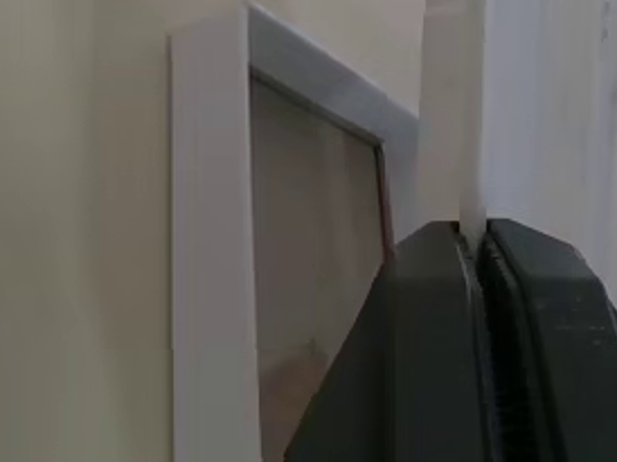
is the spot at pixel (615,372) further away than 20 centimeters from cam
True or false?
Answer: false
